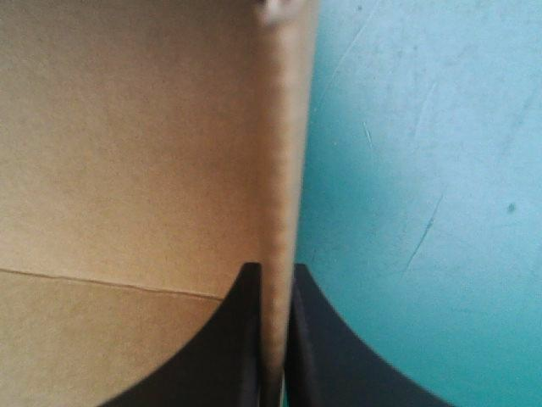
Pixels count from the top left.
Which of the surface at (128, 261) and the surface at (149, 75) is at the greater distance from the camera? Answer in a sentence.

Of the surface at (128, 261) and the surface at (149, 75), the one sitting further away is the surface at (128, 261).

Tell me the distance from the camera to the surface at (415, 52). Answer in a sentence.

Measured from the camera, the surface at (415, 52) is 7.4 inches away.

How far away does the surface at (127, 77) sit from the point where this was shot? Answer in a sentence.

The range from the camera to the surface at (127, 77) is 7.5 inches.

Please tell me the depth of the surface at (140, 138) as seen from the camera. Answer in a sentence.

From the viewpoint of this photo, the surface at (140, 138) is 7.7 inches away.

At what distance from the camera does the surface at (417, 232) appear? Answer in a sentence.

Seen from the camera, the surface at (417, 232) lies at a depth of 8.0 inches.

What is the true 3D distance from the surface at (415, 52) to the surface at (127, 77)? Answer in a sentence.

The surface at (415, 52) and the surface at (127, 77) are 5.1 inches apart.

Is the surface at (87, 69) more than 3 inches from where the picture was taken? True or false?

true

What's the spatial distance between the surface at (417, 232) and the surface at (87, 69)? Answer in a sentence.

A straight line from the surface at (417, 232) to the surface at (87, 69) would be 6.8 inches long.

